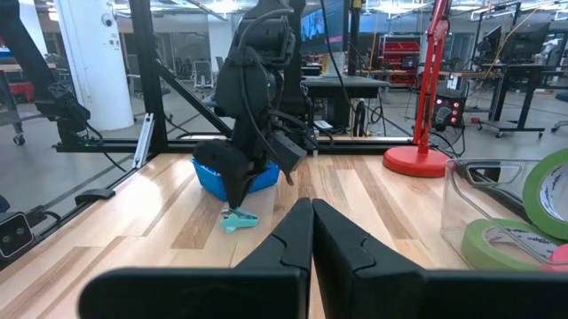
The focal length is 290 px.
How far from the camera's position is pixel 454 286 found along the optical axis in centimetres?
3.6

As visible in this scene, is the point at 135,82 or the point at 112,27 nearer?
the point at 112,27

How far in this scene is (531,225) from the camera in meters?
0.390

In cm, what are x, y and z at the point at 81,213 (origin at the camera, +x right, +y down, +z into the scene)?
(-33.6, 8.5, 46.9)

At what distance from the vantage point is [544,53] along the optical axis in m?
3.567

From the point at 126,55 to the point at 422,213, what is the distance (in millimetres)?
4256

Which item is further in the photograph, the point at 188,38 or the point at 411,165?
the point at 188,38

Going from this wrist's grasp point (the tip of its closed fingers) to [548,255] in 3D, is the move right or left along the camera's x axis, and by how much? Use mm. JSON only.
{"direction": "right", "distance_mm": 302}

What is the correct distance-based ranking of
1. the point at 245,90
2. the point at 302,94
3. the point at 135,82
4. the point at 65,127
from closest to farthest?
1. the point at 245,90
2. the point at 302,94
3. the point at 65,127
4. the point at 135,82

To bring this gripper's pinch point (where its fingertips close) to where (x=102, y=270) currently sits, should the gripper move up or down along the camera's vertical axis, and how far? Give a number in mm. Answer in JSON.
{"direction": "down", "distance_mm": 113}

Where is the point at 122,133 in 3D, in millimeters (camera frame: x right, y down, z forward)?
(-2008, -354, 3524)

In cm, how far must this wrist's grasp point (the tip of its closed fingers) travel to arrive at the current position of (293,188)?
45.8

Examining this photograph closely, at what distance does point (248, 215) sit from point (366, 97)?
92.8 centimetres

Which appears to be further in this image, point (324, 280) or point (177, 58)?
point (177, 58)

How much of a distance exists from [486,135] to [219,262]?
4318 millimetres

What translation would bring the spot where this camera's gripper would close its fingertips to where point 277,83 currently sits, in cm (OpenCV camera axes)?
(-2.3, -12.6, 28.8)

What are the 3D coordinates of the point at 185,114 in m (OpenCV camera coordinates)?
(-1.420, -0.665, 4.036)

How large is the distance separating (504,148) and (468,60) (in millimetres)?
1386

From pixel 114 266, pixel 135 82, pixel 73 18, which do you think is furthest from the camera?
pixel 135 82

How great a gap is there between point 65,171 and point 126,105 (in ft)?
3.741

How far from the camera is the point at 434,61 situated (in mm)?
593

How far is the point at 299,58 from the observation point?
0.676 meters

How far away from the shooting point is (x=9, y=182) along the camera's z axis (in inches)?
98.84

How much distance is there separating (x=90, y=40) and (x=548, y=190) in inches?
161.53

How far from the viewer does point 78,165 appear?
292.1cm

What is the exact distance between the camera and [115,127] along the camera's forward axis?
357.4 cm

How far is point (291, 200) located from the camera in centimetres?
51.8
